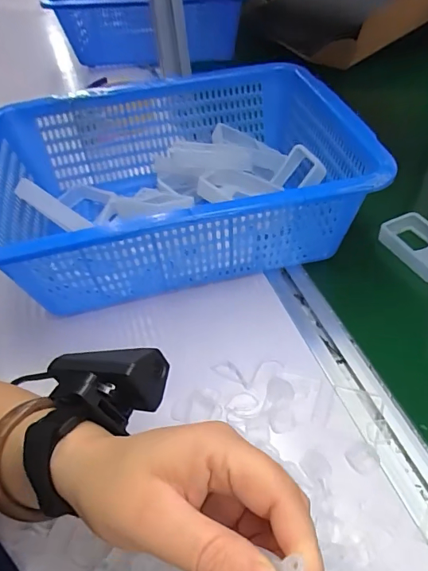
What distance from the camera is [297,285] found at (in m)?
0.485

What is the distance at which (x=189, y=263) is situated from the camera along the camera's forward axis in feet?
1.455

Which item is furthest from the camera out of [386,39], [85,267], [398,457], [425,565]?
[386,39]

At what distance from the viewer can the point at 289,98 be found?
0.599 m

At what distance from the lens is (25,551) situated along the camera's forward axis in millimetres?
298

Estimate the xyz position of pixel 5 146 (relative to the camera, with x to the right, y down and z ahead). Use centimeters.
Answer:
(-24.9, -16.1, 57.1)

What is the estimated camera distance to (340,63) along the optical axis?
88.7 centimetres

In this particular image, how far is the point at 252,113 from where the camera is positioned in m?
0.639

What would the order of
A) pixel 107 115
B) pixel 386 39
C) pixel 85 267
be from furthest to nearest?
pixel 386 39
pixel 107 115
pixel 85 267

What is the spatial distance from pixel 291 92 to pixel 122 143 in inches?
8.95

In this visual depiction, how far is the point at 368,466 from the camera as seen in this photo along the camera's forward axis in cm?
32.2

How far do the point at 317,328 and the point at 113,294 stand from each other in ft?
0.689

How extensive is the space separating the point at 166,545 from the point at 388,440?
0.794ft

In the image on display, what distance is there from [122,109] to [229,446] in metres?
0.536

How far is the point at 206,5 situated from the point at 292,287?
71.3 centimetres

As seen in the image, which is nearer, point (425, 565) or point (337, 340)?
point (425, 565)

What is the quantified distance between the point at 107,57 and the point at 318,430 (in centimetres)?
94.8

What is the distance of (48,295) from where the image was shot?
43.4cm

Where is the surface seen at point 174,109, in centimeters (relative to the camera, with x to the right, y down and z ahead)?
(-5.0, -22.5, 62.2)

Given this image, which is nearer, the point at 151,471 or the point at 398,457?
the point at 151,471

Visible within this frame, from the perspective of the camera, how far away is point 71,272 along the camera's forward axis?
0.413 m

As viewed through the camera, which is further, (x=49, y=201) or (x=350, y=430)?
(x=49, y=201)

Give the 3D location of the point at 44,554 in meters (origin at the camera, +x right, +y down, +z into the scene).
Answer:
(-0.118, 0.189, 0.295)
